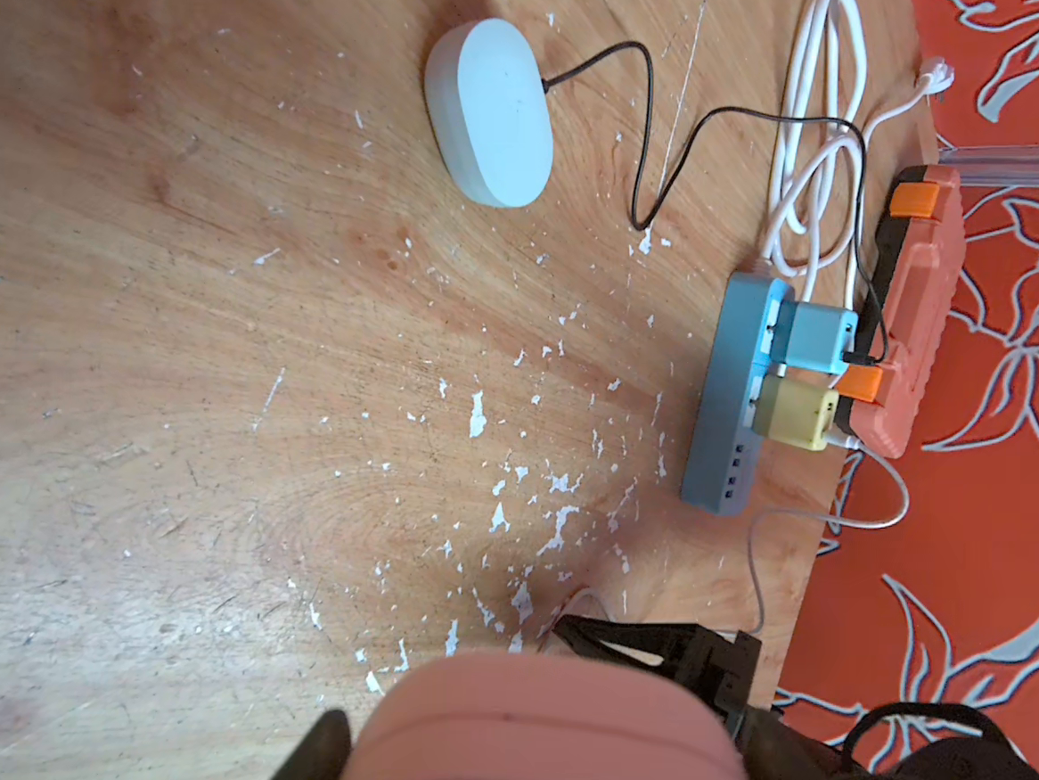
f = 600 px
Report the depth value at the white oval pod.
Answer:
Approximately 209 mm.
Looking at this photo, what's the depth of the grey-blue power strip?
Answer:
It's roughly 417 mm from the lens.
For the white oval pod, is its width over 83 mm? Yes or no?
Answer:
no
